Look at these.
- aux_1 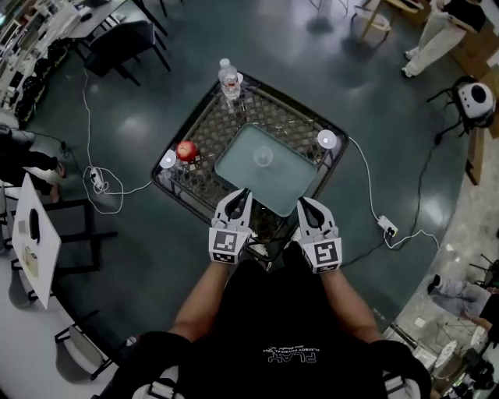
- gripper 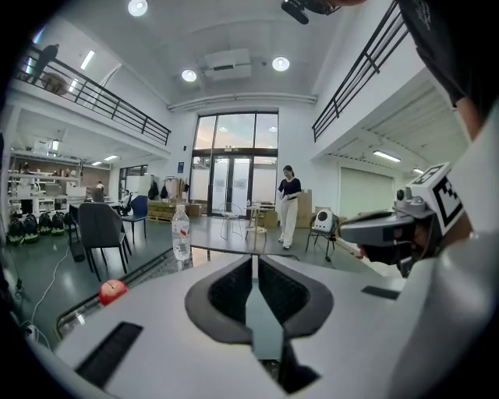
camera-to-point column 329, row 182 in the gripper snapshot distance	3.73 m
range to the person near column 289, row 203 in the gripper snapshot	2.33 m
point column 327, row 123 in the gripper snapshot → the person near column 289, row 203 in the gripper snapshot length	2.69 m
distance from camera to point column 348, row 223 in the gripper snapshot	0.14 m
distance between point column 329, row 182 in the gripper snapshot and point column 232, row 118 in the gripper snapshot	4.62 m
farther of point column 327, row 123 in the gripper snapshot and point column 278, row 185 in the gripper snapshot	Point column 278, row 185 in the gripper snapshot
